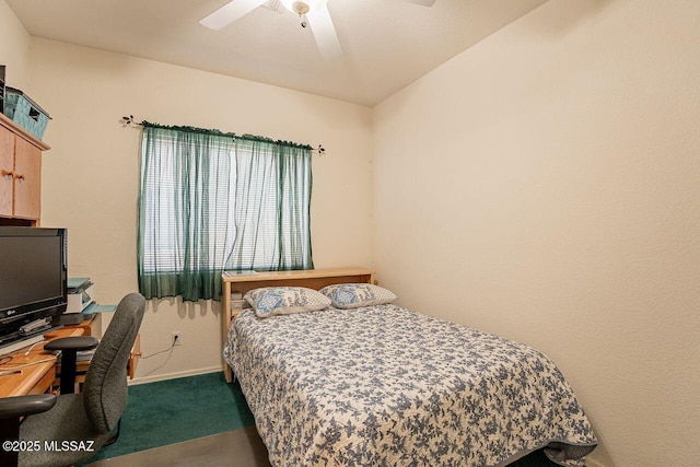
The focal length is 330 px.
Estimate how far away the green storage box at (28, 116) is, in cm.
180.9
